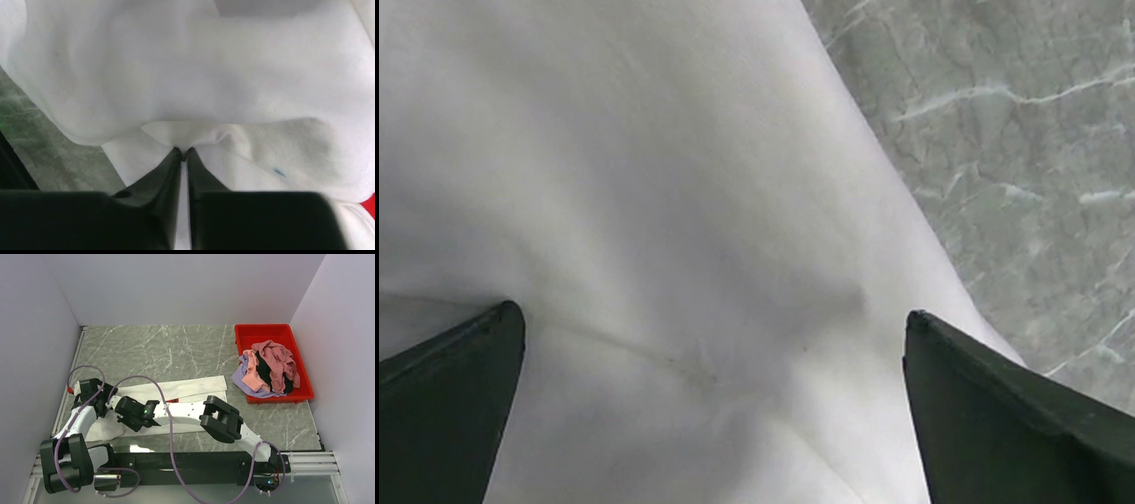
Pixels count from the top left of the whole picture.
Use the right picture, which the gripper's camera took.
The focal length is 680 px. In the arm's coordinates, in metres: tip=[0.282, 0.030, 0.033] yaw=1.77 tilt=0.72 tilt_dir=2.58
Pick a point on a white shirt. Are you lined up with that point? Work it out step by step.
White shirt: at (582, 171)
Where the gripper would land if lowered straight down: (671, 291)
Gap right in the picture ~ -0.019 m
Gap up in the picture ~ 0.032 m
Picture right, in the arm's axes = (cos(yaw), sin(yaw)) = (cos(1.77), sin(1.77)) = (-0.198, 0.980)
Picture up, in the arm's axes = (-sin(yaw), cos(yaw)) = (-0.980, -0.198)
Move = gap right * picture right + gap up * picture up = -0.019 * (-0.198, 0.980) + 0.032 * (-0.980, -0.198) = (-0.028, -0.025) m
Goal = tip + move = (0.282, 0.030) + (-0.028, -0.025) = (0.254, 0.005) m
Distance to move = sqrt((-0.028)**2 + (-0.025)**2) = 0.038 m
Lined up (within 0.02 m)? 0.038 >= 0.02, so no
